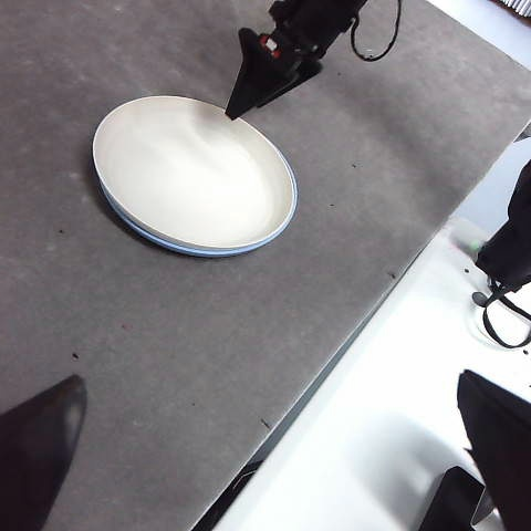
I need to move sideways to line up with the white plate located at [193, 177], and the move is 86 mm to the left.
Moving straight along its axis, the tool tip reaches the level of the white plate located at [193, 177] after 421 mm.
